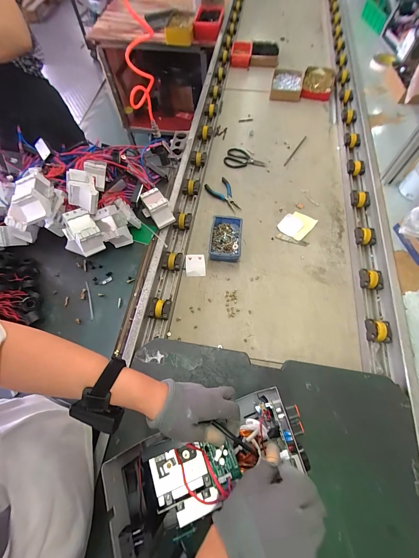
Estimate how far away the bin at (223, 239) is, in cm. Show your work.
Edges: (225, 216), (226, 262)
True size across the view ≈ 14.2 cm
Size in the image = √((226 − 225)² + (262 − 216)²) = 46 px
Focal length ≈ 250 px
Distance = focal length × true size / size in the image = 250 × 14.2 / 46 = 77.2 cm
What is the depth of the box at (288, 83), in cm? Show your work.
Edges: (271, 85), (302, 85)
True size across the view ≈ 14.1 cm
Size in the image = 302 − 271 = 31 px
Distance = focal length × true size / size in the image = 250 × 14.1 / 31 = 113.7 cm
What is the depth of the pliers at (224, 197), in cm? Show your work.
Edges: (223, 177), (238, 209)
True size across the view ≈ 12.4 cm
Size in the image = √((238 − 223)² + (209 − 177)²) = 35 px
Distance = focal length × true size / size in the image = 250 × 12.4 / 35 = 88.6 cm
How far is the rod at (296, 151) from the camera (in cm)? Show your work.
Edges: (306, 136), (283, 166)
True size across the view ≈ 15.2 cm
Size in the image = √((306 − 283)² + (166 − 136)²) = 38 px
Distance = focal length × true size / size in the image = 250 × 15.2 / 38 = 100.0 cm
